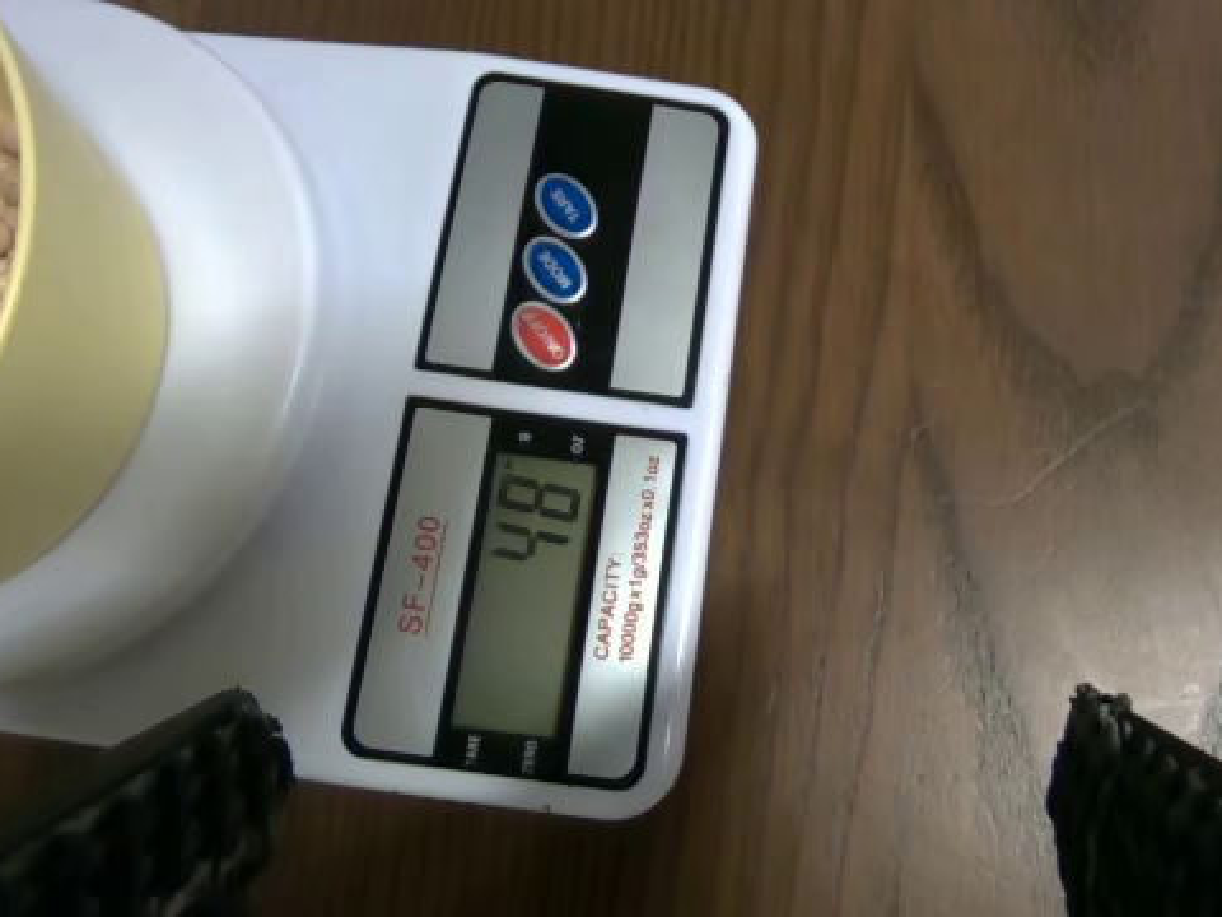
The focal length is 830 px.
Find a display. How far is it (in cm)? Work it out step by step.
Pixel: (535, 523)
Opposite edges: (501, 732), (549, 458)
Span in pixels = √((549 − 501)² + (732 − 458)²) = 278 px
Real span ≈ 5.2 cm
Distance = focal length × real span / span in pixels = 830 × 5.2 / 278 = 15.5 cm
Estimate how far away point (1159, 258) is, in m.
0.182
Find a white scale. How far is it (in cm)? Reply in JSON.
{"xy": [390, 543], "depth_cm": 15.8}
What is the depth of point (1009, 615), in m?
0.168
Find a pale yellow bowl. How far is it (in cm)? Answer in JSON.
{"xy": [16, 472], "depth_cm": 11.4}
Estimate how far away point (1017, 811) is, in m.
0.161
